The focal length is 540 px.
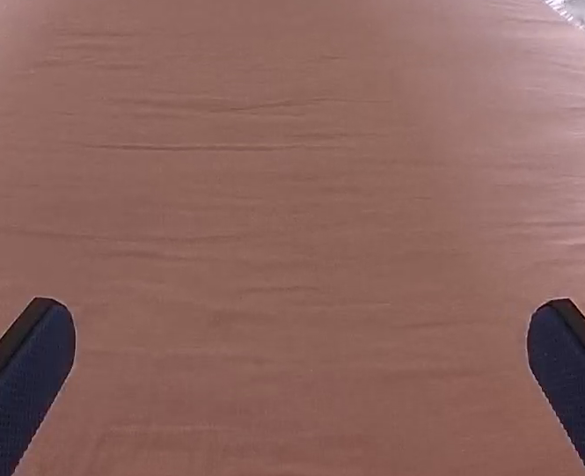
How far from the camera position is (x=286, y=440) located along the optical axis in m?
0.325

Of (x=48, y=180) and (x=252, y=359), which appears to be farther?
(x=48, y=180)

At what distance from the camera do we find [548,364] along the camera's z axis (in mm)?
104

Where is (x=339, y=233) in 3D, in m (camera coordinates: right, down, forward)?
(0.036, -0.003, 0.425)

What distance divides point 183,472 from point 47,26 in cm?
54.8

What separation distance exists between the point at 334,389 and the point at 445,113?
1.002 feet

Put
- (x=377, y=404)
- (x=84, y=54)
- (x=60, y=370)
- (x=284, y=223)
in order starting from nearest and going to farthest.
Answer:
1. (x=60, y=370)
2. (x=377, y=404)
3. (x=284, y=223)
4. (x=84, y=54)

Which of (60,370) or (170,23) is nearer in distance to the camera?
(60,370)

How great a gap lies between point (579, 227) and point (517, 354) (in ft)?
0.476

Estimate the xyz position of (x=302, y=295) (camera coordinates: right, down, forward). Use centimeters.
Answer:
(0.7, 4.1, 39.1)

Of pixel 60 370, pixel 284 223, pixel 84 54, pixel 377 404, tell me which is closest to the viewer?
pixel 60 370

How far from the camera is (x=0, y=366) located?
0.084 m

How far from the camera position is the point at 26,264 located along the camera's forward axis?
0.391 metres

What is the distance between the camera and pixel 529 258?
1.356 feet

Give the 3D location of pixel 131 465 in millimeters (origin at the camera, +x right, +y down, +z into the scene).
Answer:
(-99, 145, 309)

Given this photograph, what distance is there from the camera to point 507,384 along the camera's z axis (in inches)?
13.74

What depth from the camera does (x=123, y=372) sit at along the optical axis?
0.346 metres

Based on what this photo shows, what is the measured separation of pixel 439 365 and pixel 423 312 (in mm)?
43

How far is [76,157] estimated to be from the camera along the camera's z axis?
46.3 centimetres

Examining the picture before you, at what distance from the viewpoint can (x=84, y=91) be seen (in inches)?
20.41

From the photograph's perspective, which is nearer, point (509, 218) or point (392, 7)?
point (509, 218)

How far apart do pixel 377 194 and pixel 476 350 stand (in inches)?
6.17

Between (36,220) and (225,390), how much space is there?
0.213 metres
